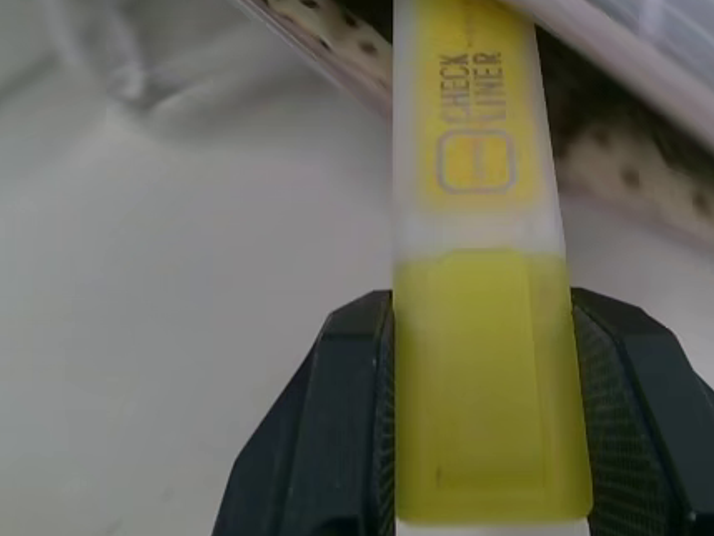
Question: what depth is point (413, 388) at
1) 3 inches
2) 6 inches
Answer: 1

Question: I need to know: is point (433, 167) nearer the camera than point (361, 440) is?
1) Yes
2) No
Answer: 2

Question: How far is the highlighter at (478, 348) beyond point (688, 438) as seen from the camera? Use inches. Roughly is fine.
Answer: 1 inch

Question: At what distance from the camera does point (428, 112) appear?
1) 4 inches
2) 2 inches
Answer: 1

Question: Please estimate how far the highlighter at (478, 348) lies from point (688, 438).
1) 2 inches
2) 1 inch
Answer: 2

